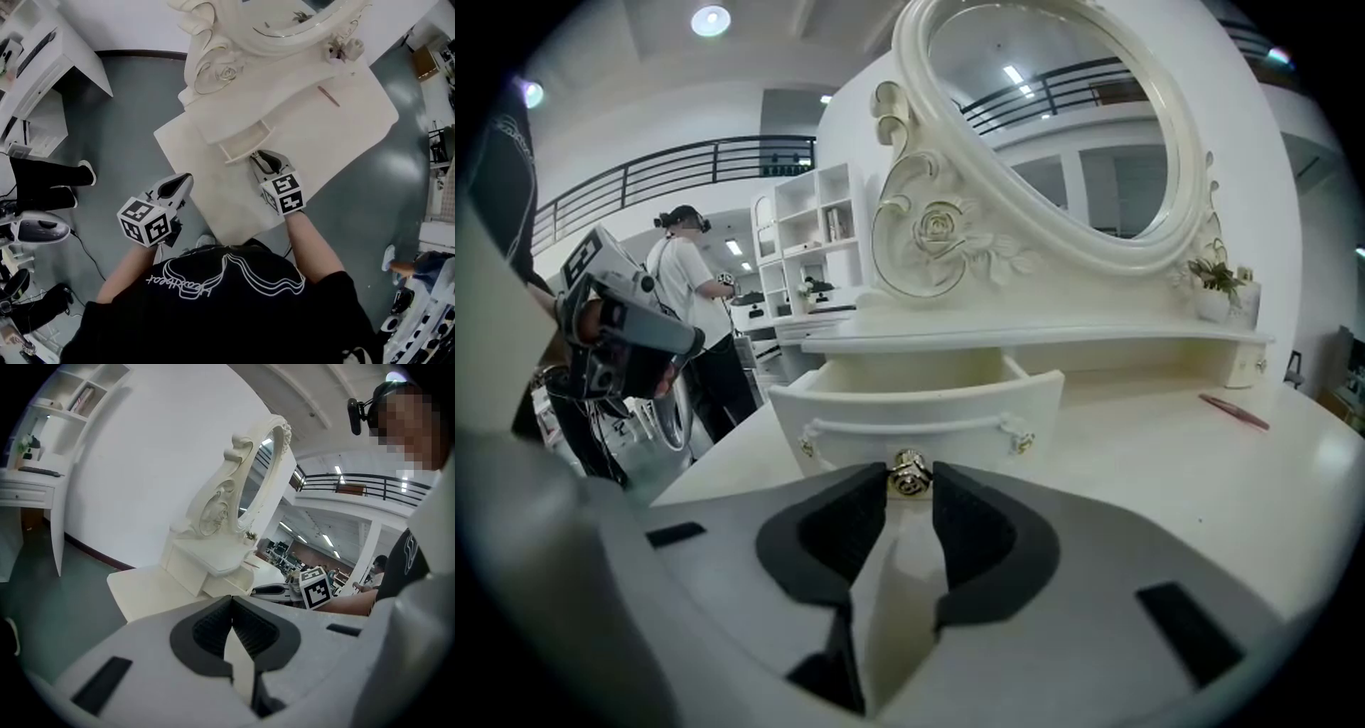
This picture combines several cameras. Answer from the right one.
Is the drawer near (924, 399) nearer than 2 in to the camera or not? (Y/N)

N

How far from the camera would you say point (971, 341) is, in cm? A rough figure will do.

14 cm

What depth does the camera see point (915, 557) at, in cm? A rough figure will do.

9 cm

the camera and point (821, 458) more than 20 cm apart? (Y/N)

N

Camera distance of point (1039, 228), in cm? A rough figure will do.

20 cm

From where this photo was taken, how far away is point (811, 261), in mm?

1737 mm

